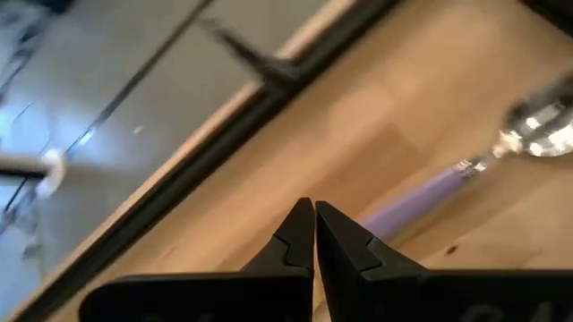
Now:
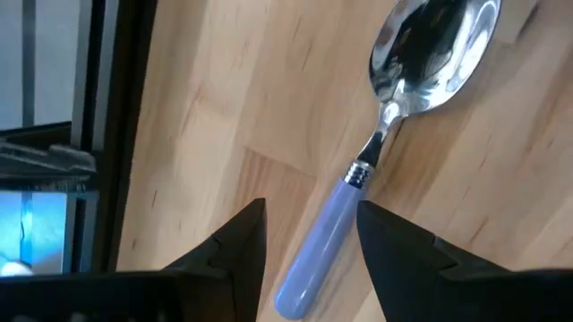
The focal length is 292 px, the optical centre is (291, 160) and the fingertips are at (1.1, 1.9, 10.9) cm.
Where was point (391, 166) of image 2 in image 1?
[488, 181]
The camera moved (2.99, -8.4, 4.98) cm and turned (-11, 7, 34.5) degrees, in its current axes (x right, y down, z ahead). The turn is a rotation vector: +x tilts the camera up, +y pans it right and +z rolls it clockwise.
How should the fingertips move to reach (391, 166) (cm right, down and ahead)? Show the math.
In image 1: (488, 181)
Lens distortion: small
Without the rotation = (488, 181) rotated by (11, -7, -34.5) degrees = (411, 26)
Shift in y = 26 - 166 = -140 px
Pixels from centre = 26 - 160 = -134 px
Depth = (focal length · move down - pixels from centre · move ahead) / shift = (292 · (-8.4) - (-134) · 4.98) / (-140) = (-2452.8 - (-667.32)) / (-140) = -1785.48 / (-140) = 12.8 cm
Right of the camera = (x - centre x) · depth / focal length = (391 - 291) · 12.8 / 292 = 4.4 cm
Down from the camera = (y - centre y) · depth / focal length = (166 - 160) · 12.8 / 292 = 0.3 cm
From the fingertips = (right, down, depth) - fingertips = (4.4, 0.3, 12.8) - (1.1, 1.9, 10.9) = (3.3, -1.6, 1.9) cm
Is that point where the fingertips would close? no
